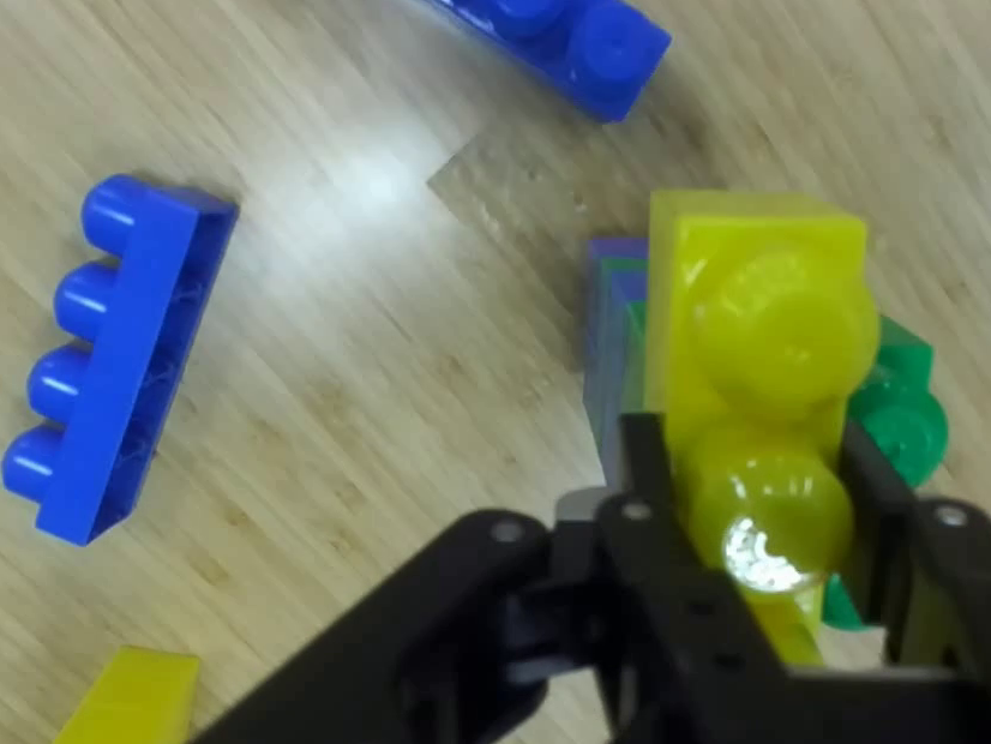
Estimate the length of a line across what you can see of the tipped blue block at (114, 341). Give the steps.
True size ≈ 12.7 cm
Edges: (49, 531), (167, 189)
Size in pixels = √((167 − 49)² + (531 − 189)²) = 362 px
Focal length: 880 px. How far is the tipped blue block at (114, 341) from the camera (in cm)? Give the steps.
Distance from the camera = focal length × true size ÷ size in pixels = 880 × 12.7 ÷ 362 = 30.9 cm
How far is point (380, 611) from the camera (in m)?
0.10
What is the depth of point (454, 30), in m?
0.30
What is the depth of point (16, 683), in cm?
35.2
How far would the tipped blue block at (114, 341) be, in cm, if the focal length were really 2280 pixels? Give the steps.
Distance from the camera = focal length × true size ÷ size in pixels = 2280 × 12.7 ÷ 362 = 80.0 cm
